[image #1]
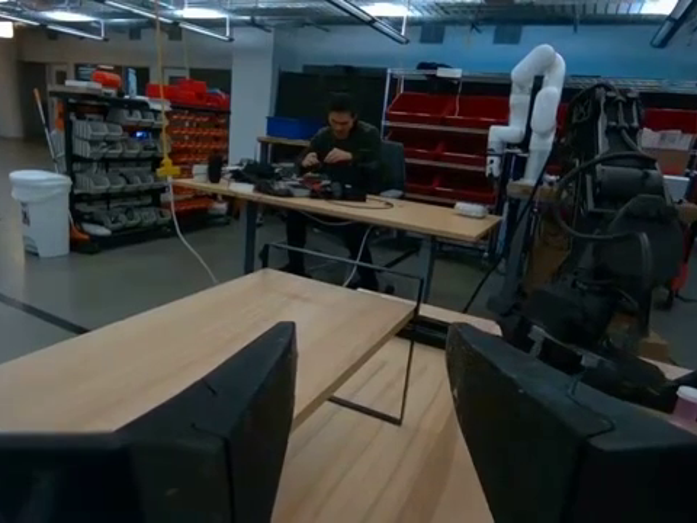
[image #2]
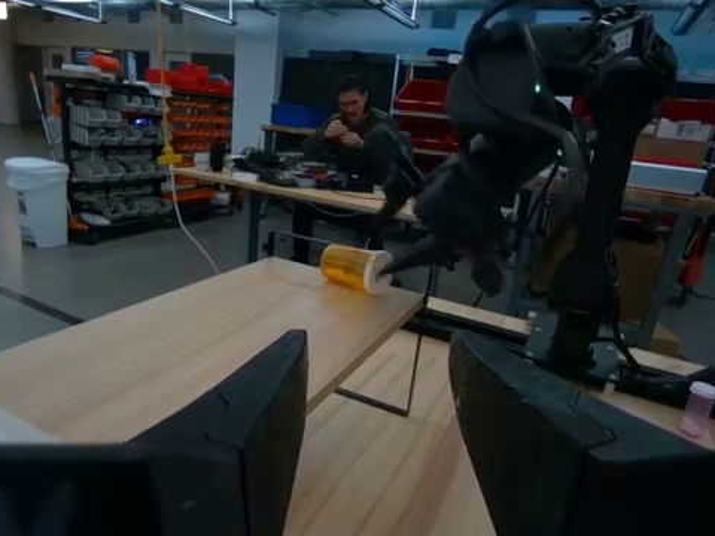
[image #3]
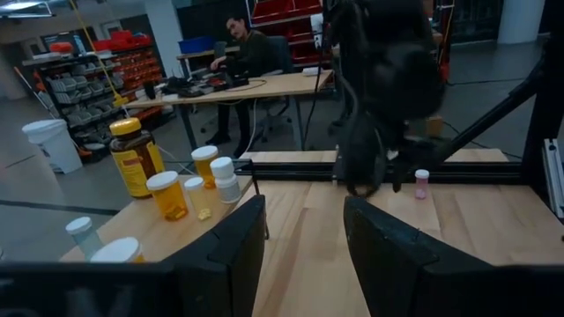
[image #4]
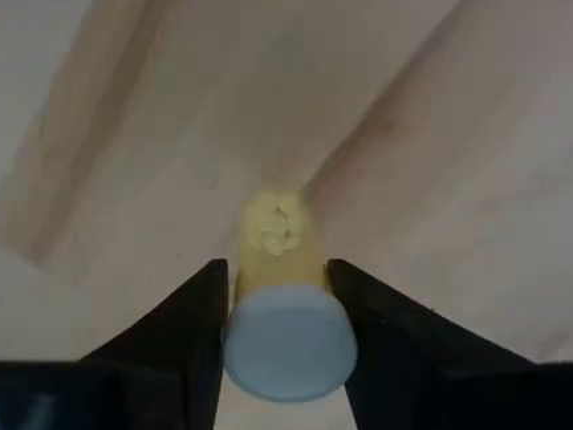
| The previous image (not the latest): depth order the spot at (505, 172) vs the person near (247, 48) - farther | The person near (247, 48) |
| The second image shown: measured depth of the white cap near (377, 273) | 50 centimetres |
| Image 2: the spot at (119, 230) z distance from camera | 388 centimetres |
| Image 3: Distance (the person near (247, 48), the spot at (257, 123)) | 92 centimetres |
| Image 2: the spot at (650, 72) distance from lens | 52 centimetres |
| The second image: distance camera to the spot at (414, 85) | 487 centimetres |
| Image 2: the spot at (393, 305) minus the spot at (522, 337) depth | -30 centimetres |
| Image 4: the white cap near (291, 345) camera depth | 8 centimetres |
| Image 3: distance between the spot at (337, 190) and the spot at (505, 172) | 39 centimetres |
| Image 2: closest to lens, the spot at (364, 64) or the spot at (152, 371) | The spot at (152, 371) |
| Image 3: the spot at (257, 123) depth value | 358 centimetres |
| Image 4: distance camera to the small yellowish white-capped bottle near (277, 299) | 8 centimetres |
